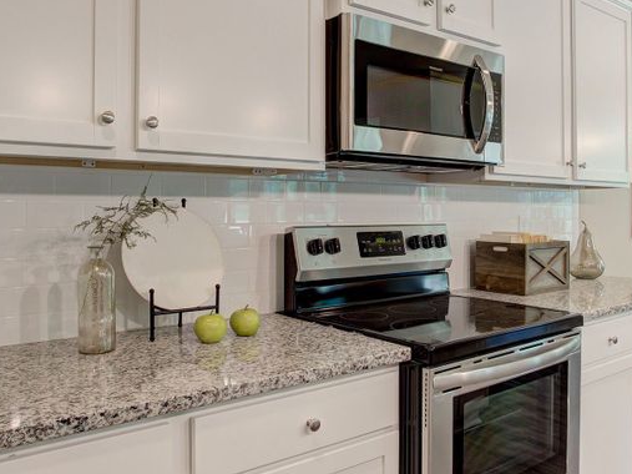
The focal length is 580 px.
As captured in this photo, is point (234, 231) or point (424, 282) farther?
point (424, 282)

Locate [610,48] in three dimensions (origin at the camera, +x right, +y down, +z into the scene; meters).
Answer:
(1.44, -0.92, 2.76)

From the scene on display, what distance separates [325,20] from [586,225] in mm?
2176

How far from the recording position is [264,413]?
1.25m

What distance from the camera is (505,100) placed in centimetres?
226

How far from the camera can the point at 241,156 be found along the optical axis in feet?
5.05

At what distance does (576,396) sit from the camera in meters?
1.96

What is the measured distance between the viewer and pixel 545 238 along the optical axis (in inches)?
99.9

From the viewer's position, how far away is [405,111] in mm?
1824

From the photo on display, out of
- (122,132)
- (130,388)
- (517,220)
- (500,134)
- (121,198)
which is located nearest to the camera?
(130,388)

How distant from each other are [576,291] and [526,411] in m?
0.89

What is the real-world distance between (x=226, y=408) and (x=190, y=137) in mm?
659

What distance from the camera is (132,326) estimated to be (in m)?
1.68

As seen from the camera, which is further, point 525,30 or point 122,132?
point 525,30

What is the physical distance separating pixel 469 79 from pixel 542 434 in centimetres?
121

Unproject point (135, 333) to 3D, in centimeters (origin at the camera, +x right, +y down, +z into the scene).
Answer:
(-50, 27, 164)

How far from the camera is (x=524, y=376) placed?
1774 millimetres

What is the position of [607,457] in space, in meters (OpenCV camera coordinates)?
(1.11, 0.84, 2.23)

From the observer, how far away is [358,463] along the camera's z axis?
1415mm

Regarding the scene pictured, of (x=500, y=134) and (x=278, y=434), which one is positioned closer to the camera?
(x=278, y=434)

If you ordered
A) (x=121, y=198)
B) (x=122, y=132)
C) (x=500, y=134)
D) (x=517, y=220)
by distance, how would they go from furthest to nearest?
(x=517, y=220) → (x=500, y=134) → (x=121, y=198) → (x=122, y=132)

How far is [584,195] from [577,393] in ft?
5.26

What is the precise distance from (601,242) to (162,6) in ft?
9.52
